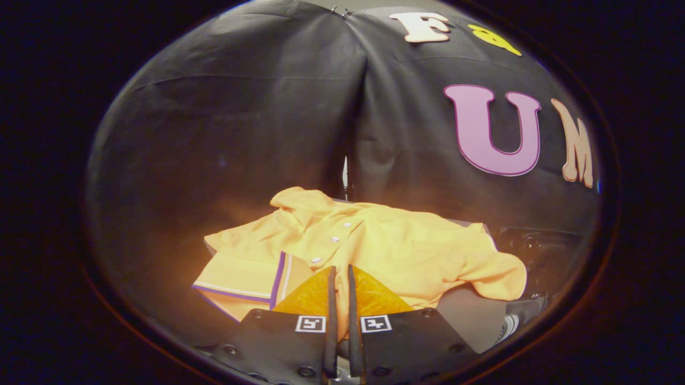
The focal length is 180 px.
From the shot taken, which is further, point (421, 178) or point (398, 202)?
point (398, 202)

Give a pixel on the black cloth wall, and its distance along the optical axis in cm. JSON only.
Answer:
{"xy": [241, 133], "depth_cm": 28.0}

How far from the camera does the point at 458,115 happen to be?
1.169 feet

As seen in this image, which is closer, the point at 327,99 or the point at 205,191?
the point at 205,191

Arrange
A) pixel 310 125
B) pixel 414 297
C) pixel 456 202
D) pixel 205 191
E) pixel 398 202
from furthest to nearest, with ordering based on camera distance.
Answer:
pixel 398 202
pixel 456 202
pixel 310 125
pixel 205 191
pixel 414 297

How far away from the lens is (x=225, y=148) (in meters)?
0.26

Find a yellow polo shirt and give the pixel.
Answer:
(385, 246)

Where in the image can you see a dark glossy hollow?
(540,248)

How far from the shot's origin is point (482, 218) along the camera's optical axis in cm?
41.2

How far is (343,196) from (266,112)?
0.37m

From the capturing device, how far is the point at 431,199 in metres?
0.51

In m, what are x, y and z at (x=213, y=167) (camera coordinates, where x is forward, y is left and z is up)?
(0.256, 0.250, 0.070)

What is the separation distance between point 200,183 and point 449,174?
610 millimetres

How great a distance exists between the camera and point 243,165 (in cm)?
30.5

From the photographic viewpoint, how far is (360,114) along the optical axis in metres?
0.48

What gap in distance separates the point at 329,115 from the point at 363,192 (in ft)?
0.98

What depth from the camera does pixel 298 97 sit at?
13.42 inches

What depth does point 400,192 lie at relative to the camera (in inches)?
21.55

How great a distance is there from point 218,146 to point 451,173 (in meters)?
0.58

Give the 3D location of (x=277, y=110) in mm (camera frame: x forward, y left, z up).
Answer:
(320, 153, 225)
